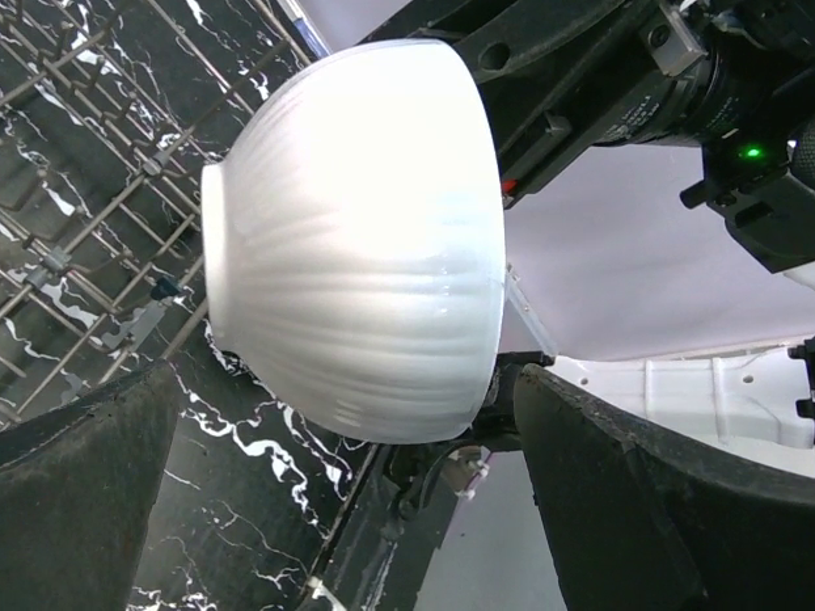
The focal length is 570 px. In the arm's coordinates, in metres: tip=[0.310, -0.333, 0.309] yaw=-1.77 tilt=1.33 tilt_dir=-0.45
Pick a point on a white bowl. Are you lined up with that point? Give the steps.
White bowl: pixel (353, 197)
Spot straight below the gripper: (12, 445)
Offset right in the picture ≈ -0.026 m (as if seen from straight overhead; perspective puts the point's pixel right of the landing spot)
Offset up in the picture ≈ 0.028 m
Picture right, in the arm's axes = (cos(yaw), sin(yaw)) = (cos(-1.77), sin(-1.77)) = (-0.198, -0.980)
Picture up, in the arm's axes = (-sin(yaw), cos(yaw)) = (0.980, -0.198)
Move = offset right × picture right + offset up × picture up = -0.026 × (-0.198, -0.980) + 0.028 × (0.980, -0.198) = (0.033, 0.020) m
Goal = tip + move = (0.310, -0.333) + (0.033, 0.020) = (0.343, -0.313) m
Length of the move = √(0.033² + 0.020²) = 0.039 m
Lined up (within 0.02 m)? 0.039 ≥ 0.02, so no
